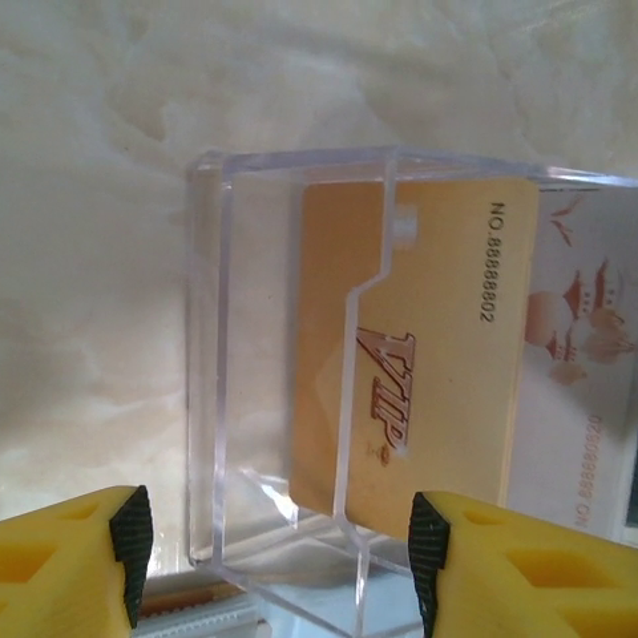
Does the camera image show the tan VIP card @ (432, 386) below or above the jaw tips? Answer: In the camera image, the tan VIP card @ (432, 386) is above the jaw tips.
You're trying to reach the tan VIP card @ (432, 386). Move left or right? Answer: From what I can see, right.
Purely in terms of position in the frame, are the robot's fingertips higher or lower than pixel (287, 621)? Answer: The robot's fingertips are higher in the frame.
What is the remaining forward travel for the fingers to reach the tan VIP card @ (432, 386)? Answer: 3.2 cm or so.
